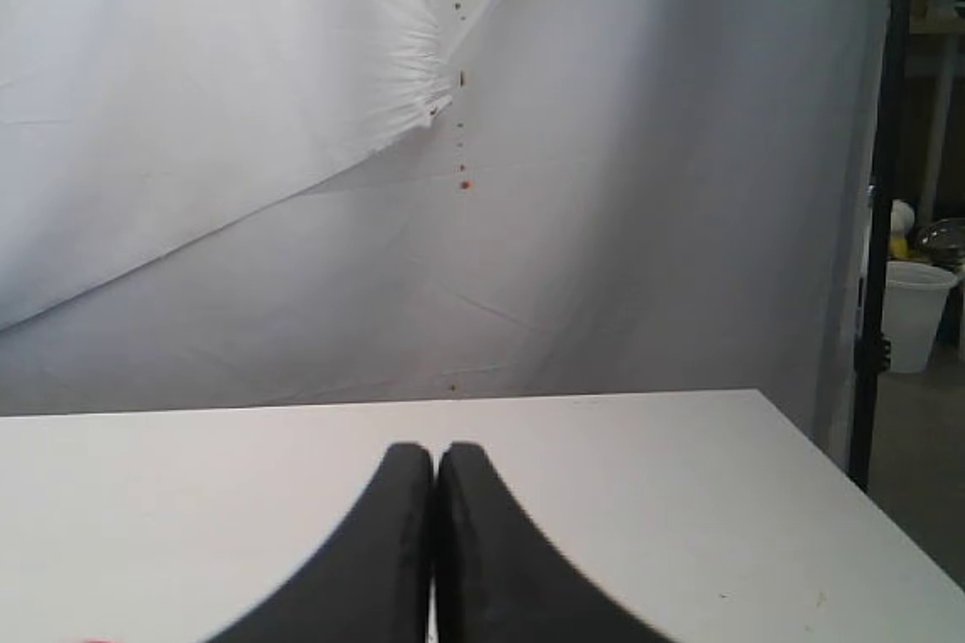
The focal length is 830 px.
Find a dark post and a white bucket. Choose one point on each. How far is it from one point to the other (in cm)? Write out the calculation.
Dark post: pixel (881, 196), depth ≈ 93.6 cm
White bucket: pixel (915, 316), depth ≈ 242.4 cm
Difference across the image ≈ 91.8 cm
Depth difference = 242.4 − 93.6 = 148.8 cm
Total distance = √(difference across the image² + depth difference²) = √(91.8² + 148.8²) = 174.8 cm
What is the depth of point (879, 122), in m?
0.927
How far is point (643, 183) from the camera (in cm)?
95.3
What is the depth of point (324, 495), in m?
0.572
